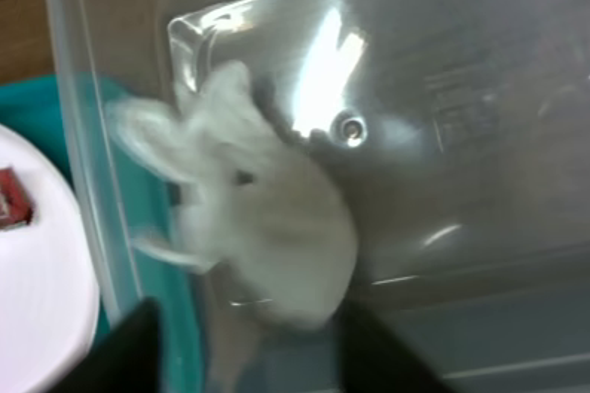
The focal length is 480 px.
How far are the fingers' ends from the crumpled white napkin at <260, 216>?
13.4 centimeters

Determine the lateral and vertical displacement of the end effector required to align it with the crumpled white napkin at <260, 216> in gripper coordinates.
right 0.5 centimeters / down 5.4 centimeters

